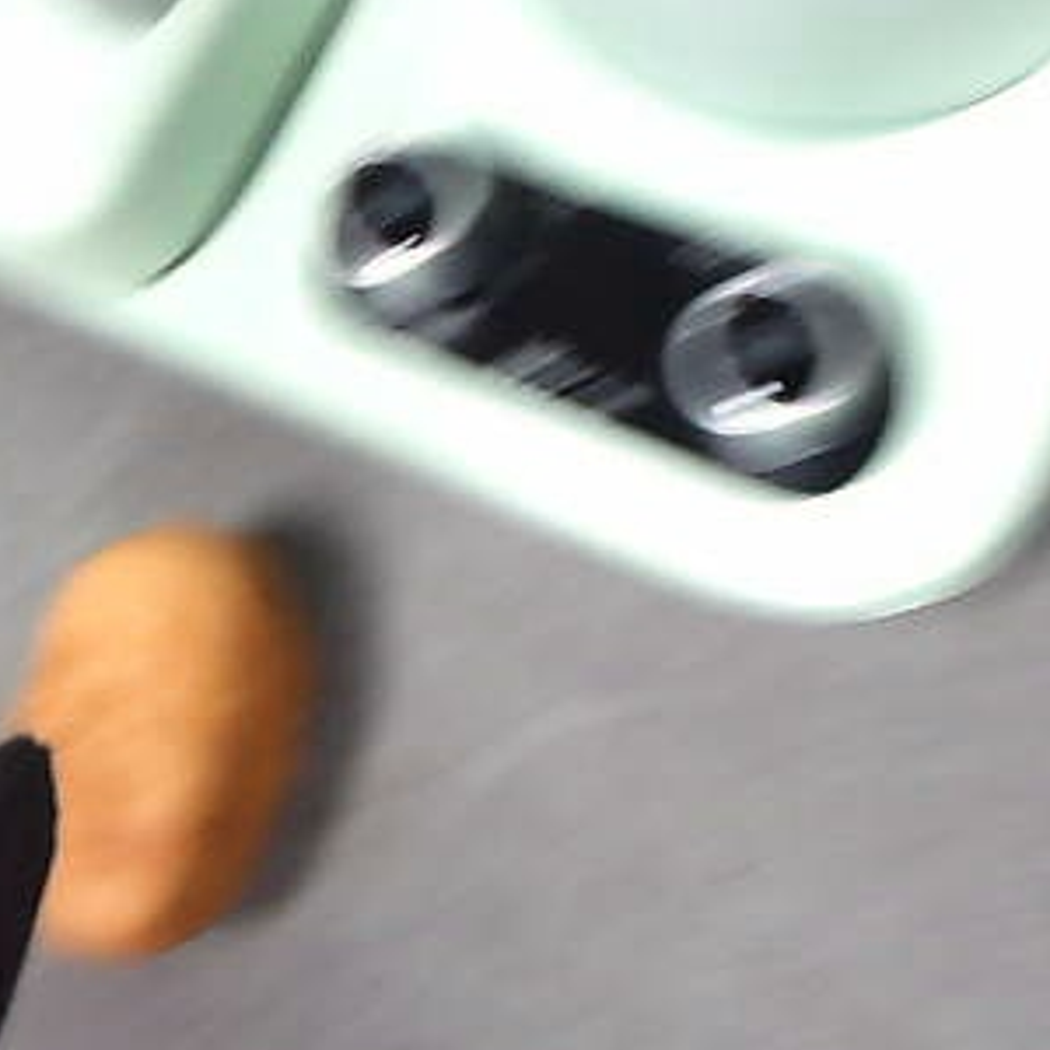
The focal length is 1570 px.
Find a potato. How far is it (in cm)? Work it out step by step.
Pixel: (173, 733)
Opposite edges: (168, 526), (168, 950)
Size in the image = 950 - 526 = 424 px
Physical size ~ 8.9 cm
Distance from the camera = focal length * physical size / size in the image = 1570 * 8.9 / 424 = 33.0 cm
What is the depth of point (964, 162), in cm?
31.8
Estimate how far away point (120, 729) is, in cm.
33.0
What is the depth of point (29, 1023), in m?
0.362
